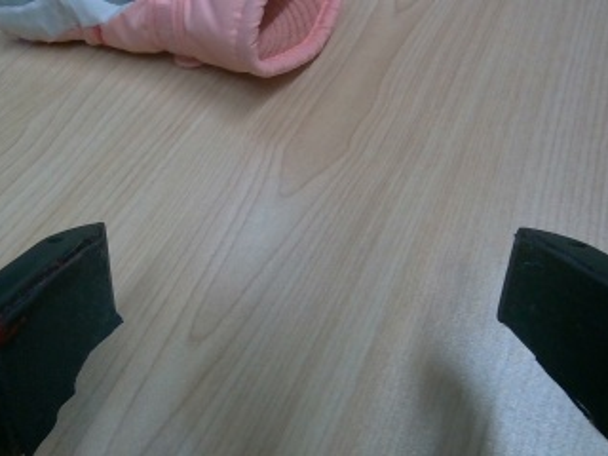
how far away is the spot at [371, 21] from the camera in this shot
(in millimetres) Maybe 210 millimetres.
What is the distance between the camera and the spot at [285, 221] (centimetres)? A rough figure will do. The camera is 14 centimetres from the spot at [285, 221].
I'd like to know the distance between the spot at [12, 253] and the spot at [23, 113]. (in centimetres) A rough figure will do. Approximately 9 centimetres.
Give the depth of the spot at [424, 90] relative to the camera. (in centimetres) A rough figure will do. The spot at [424, 90] sits about 18 centimetres away.
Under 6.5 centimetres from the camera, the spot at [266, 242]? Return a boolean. False
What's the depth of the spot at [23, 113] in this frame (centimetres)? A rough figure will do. It's about 19 centimetres away.
